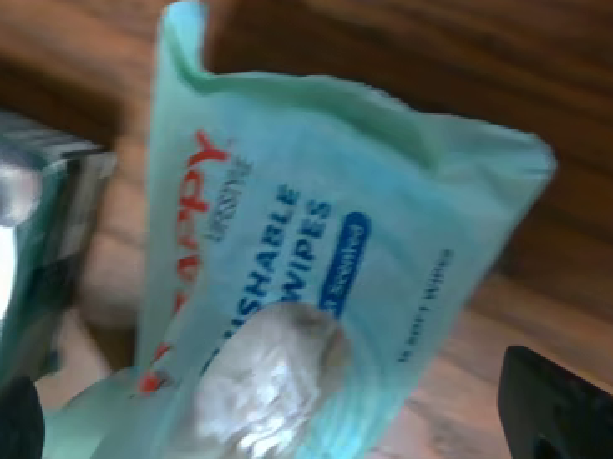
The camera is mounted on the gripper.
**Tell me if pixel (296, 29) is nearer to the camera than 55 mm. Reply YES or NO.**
NO

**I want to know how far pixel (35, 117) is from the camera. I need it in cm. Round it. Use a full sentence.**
Looking through the camera, pixel (35, 117) is about 13 cm away.

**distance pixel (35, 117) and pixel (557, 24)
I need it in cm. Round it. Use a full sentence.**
Going straight from pixel (35, 117) to pixel (557, 24) covers 12 cm.

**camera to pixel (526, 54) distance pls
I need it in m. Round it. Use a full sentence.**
The distance between the lens and pixel (526, 54) is 0.11 m.

